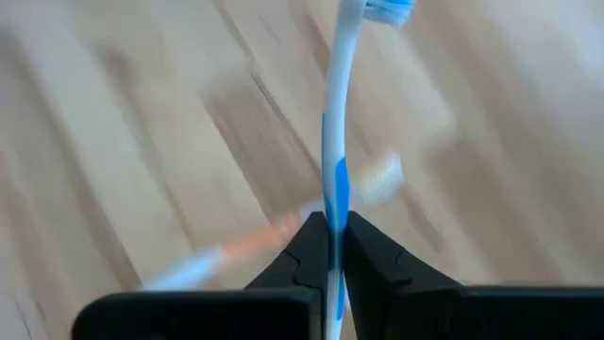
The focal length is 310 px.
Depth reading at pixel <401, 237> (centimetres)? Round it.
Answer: 17 cm
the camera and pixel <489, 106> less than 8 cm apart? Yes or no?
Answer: no
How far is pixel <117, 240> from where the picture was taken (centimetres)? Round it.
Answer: 17 cm
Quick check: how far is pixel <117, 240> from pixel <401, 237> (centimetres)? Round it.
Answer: 16 cm
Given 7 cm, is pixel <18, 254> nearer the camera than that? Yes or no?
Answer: no
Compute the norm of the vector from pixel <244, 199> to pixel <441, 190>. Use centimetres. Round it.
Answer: 11 cm
